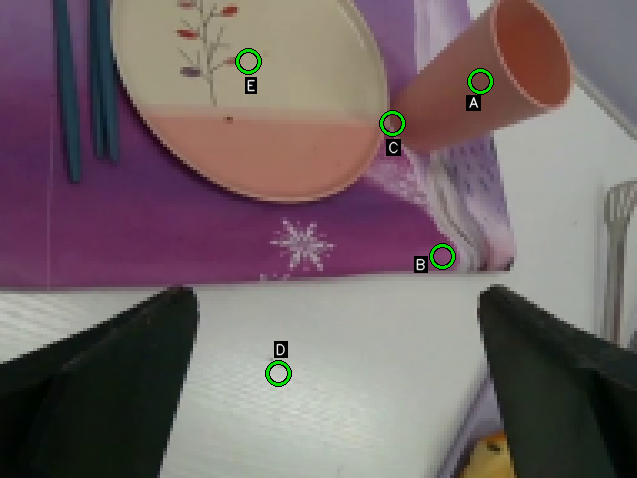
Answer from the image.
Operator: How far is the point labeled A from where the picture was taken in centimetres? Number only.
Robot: 34.3
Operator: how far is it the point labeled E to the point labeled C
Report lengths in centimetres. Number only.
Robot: 13.3
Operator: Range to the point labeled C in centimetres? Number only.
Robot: 43.4
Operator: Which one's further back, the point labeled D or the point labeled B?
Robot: point labeled B
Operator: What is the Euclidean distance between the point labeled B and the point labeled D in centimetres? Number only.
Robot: 15.9
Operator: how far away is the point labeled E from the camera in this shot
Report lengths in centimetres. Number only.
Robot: 36.6
